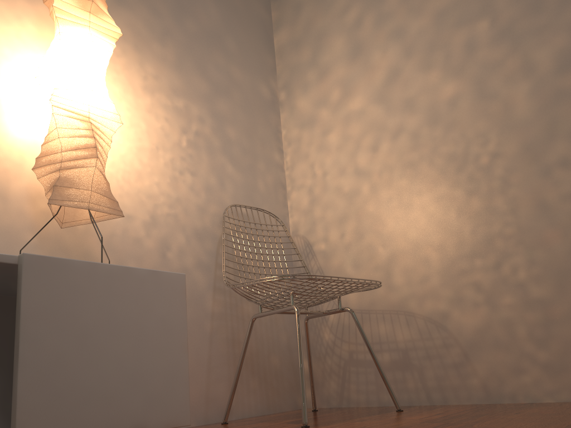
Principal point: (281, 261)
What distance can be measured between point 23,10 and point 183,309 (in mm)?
1168

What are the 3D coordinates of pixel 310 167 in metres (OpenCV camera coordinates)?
(0.14, -0.47, 2.44)

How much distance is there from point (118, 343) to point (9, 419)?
426 mm

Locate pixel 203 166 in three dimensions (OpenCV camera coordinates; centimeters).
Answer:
(-33, -41, 210)

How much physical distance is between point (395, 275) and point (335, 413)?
62cm

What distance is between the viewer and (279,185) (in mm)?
2484

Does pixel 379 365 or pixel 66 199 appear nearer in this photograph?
pixel 66 199

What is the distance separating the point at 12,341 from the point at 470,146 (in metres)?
1.71

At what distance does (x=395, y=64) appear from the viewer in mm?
2188

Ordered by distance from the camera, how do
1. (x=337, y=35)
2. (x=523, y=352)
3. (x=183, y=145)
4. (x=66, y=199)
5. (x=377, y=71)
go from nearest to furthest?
(x=66, y=199)
(x=523, y=352)
(x=183, y=145)
(x=377, y=71)
(x=337, y=35)

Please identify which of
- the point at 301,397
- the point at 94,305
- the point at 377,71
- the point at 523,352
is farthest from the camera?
the point at 377,71

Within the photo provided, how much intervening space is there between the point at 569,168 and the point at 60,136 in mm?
1628

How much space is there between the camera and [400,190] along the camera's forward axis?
2.10m

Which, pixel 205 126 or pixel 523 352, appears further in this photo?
pixel 205 126

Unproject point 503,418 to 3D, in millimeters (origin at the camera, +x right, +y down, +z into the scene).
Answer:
(587, 415, 1306)

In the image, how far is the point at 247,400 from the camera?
2.02 m

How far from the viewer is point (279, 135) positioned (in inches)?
101

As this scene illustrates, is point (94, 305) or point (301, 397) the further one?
point (301, 397)

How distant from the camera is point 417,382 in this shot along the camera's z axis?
1942mm

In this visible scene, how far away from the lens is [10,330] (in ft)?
4.34

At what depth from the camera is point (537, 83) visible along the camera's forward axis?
5.85 feet

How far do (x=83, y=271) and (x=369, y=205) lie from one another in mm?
1395

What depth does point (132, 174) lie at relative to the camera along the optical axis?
1.82 meters
